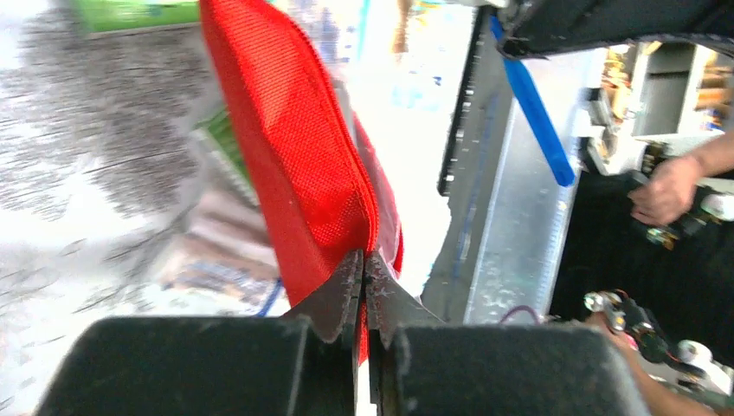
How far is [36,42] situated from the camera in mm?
151

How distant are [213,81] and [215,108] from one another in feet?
0.049

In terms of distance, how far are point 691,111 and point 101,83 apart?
159.59 inches

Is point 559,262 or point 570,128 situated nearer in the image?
point 570,128

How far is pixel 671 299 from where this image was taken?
76.8 centimetres

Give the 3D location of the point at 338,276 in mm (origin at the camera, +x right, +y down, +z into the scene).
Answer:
(-9, 19, 111)

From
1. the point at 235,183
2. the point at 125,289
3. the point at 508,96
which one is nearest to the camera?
the point at 125,289

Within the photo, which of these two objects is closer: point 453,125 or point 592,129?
point 453,125

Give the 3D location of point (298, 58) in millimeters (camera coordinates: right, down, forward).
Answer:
(-26, -57, 138)

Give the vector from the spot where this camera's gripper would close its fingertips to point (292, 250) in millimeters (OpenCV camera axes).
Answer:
(-32, -1, 17)

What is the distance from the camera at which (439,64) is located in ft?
1.205

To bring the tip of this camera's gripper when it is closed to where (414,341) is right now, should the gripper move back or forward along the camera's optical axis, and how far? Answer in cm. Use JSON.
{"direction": "back", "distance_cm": 11.6}

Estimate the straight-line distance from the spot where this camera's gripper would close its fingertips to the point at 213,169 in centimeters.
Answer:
11.8

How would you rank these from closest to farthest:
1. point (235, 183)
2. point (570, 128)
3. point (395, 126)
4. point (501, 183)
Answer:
1. point (235, 183)
2. point (395, 126)
3. point (501, 183)
4. point (570, 128)

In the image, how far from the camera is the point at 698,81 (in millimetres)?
3041

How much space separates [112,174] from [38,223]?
0.116ft

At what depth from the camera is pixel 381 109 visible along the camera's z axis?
31.5 cm

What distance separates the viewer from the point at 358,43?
28.4 cm

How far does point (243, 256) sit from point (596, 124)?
3.049 ft

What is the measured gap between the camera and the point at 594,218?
0.883m

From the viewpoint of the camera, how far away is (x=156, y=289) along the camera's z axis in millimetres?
201

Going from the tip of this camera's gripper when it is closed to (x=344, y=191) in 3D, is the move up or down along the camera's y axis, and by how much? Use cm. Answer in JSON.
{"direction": "up", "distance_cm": 2.7}

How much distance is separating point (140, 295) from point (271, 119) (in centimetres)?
12.9

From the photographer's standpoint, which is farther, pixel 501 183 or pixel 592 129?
pixel 592 129

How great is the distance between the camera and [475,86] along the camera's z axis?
427 millimetres

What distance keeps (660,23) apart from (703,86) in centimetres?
396.8

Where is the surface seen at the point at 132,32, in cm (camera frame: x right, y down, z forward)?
(-11.2, -8.5, 17.4)
